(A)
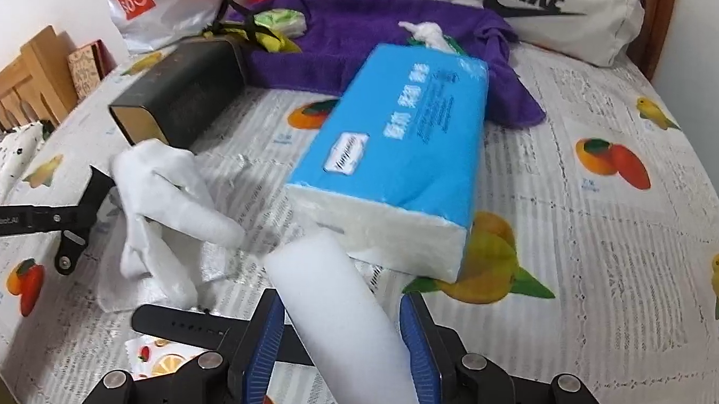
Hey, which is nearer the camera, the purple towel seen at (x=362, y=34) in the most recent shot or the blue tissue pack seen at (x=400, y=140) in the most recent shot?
the blue tissue pack
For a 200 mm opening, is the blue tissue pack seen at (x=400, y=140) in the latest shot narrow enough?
yes
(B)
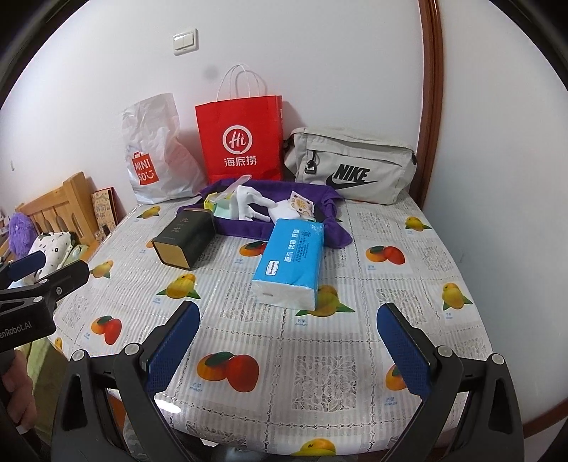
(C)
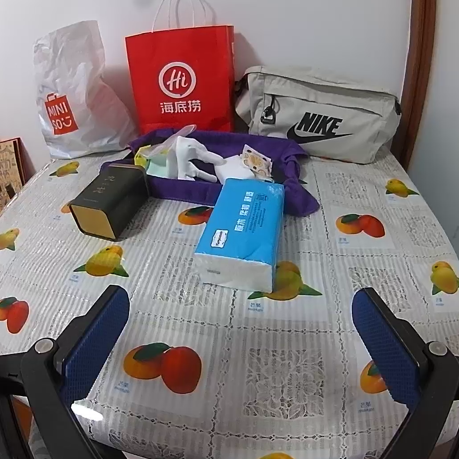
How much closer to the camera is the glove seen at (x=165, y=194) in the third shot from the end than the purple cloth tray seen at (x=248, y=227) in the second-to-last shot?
274 mm
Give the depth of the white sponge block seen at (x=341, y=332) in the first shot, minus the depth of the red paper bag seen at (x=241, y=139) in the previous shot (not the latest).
-446 mm
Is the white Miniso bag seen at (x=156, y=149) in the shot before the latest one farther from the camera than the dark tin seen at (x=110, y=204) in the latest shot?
yes
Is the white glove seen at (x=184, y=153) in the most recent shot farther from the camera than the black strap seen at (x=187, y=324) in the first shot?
yes
